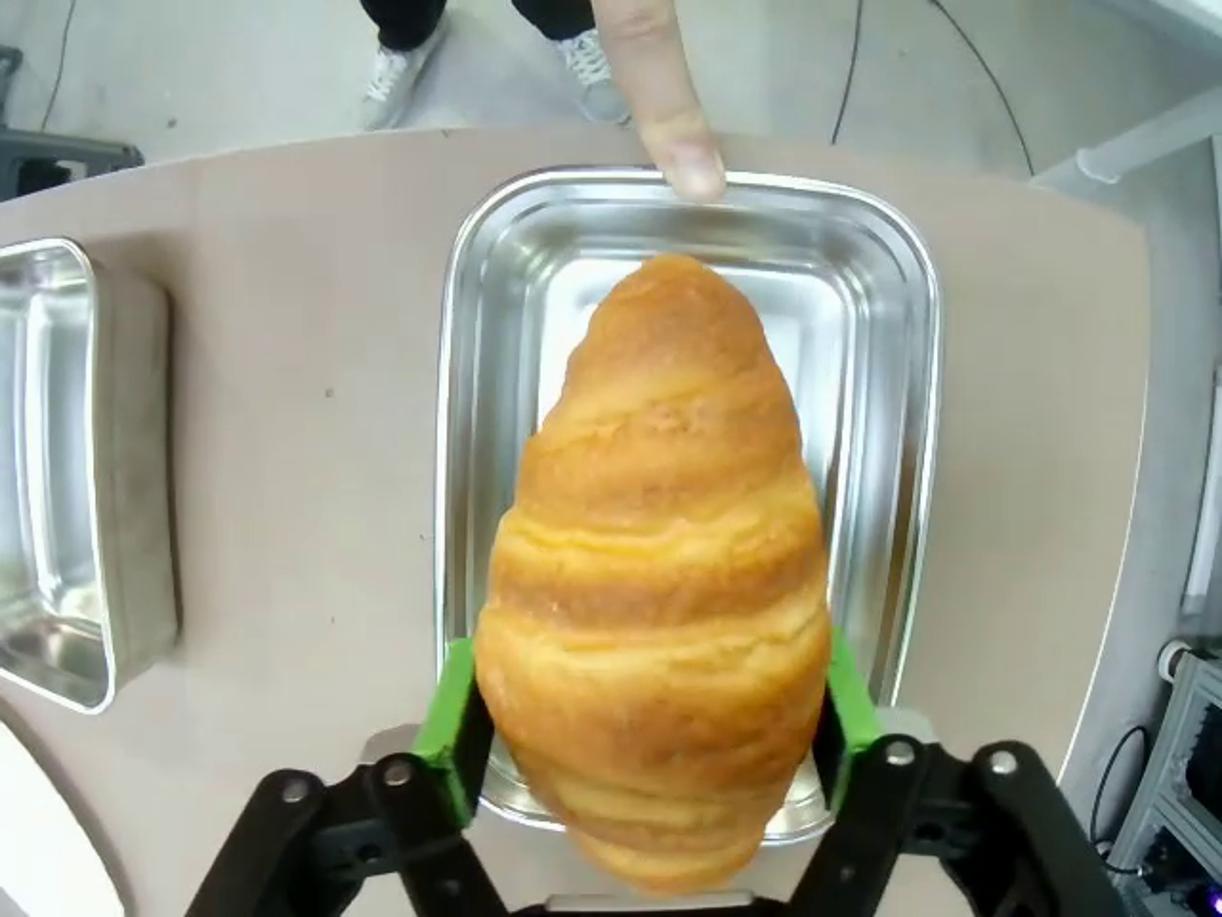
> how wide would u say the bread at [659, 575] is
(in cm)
approximately 6.0 centimetres
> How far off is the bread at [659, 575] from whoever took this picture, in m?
approximately 0.104 metres
